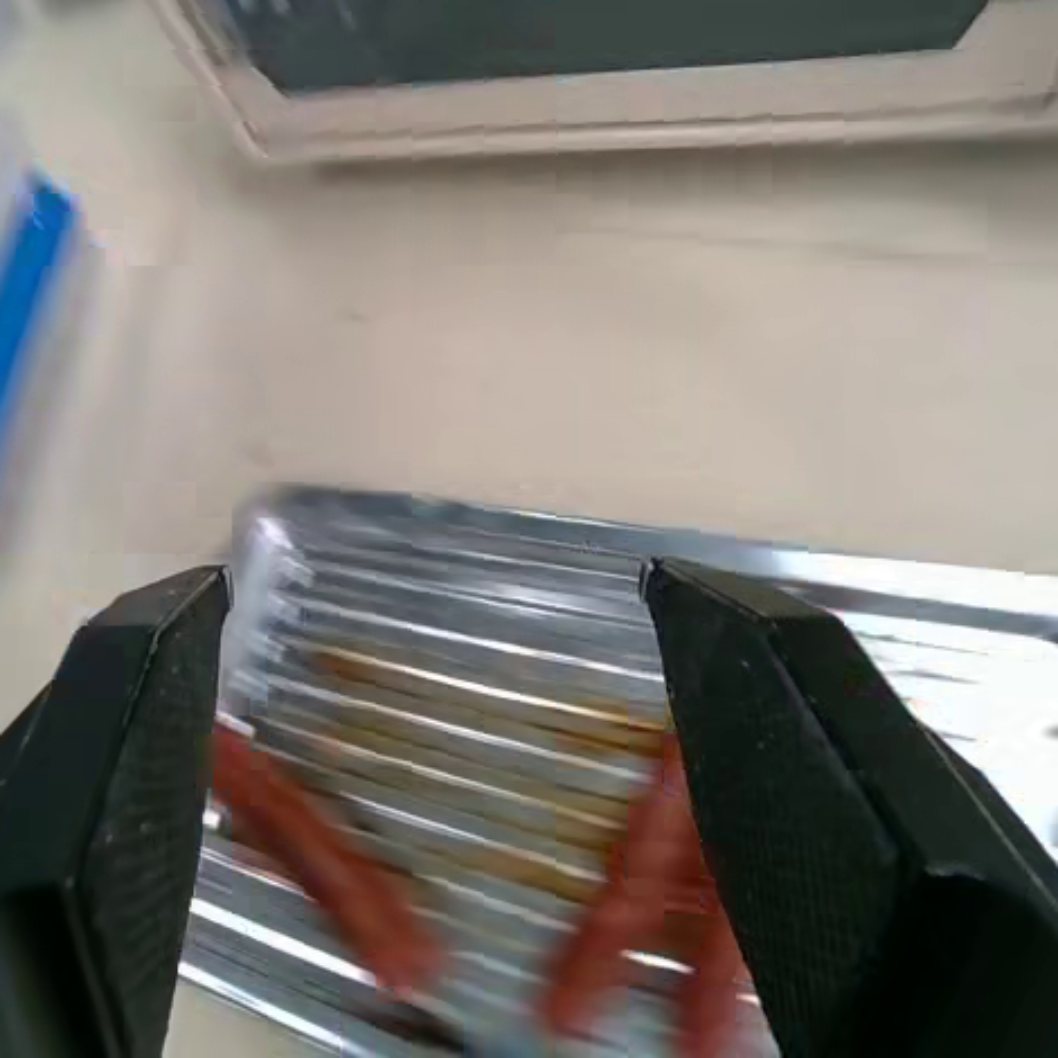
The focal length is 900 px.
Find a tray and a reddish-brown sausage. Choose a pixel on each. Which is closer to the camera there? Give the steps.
Tray: at (444, 658), depth ≈ 23.3 cm
Reddish-brown sausage: at (374, 917), depth ≈ 20.6 cm
Compare the depths: 20.6 < 23.3
Answer: reddish-brown sausage
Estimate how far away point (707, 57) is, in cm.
24.4
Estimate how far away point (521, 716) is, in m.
0.22
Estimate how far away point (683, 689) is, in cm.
9.3
